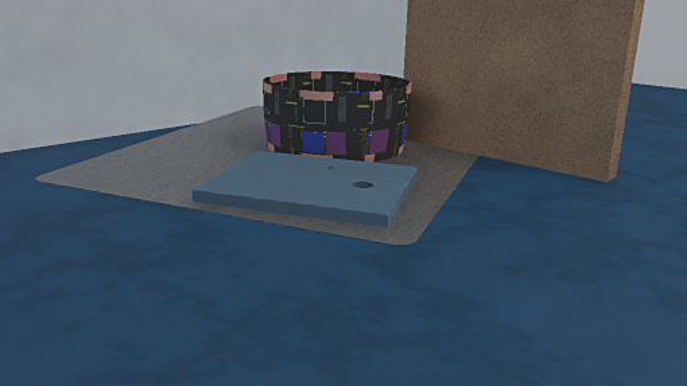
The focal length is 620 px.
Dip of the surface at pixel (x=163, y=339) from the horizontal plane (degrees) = 0
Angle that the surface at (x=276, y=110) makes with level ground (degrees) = 88
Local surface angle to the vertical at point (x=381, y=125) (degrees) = 3
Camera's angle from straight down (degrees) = 72
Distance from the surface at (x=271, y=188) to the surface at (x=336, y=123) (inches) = 4
